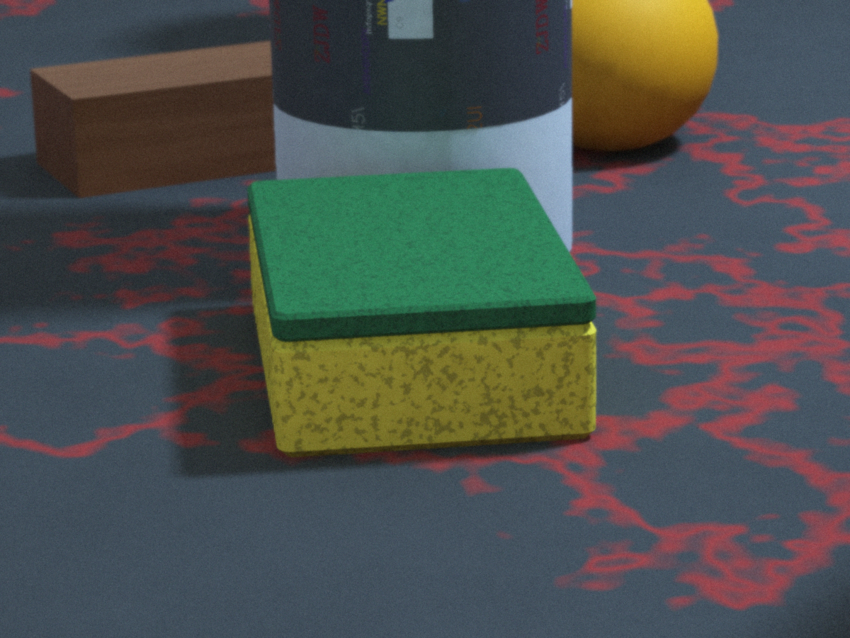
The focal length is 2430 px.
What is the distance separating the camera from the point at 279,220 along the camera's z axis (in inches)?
21.52

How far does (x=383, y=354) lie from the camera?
1.604ft

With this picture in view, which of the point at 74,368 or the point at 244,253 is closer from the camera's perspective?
the point at 74,368

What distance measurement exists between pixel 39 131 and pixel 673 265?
0.671ft

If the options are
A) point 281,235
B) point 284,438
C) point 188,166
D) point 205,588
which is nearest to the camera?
point 205,588

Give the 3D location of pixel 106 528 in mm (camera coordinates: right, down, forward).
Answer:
(-61, 40, 464)

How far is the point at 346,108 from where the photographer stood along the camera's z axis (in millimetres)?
587

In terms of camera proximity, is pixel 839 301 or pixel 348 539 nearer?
pixel 348 539

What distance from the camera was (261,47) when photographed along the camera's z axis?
2.391 feet

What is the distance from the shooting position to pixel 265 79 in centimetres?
69.4

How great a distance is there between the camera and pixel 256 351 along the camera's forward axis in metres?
0.557

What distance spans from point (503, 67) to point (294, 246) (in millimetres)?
86

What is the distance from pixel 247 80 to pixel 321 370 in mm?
220

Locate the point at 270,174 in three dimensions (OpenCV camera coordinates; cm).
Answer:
(-4.4, -4.1, 70.0)

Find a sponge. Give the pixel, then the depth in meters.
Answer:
(418, 313), 0.487 meters

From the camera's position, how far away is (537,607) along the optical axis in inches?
16.83

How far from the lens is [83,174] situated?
679 mm

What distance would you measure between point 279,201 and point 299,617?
6.19 inches
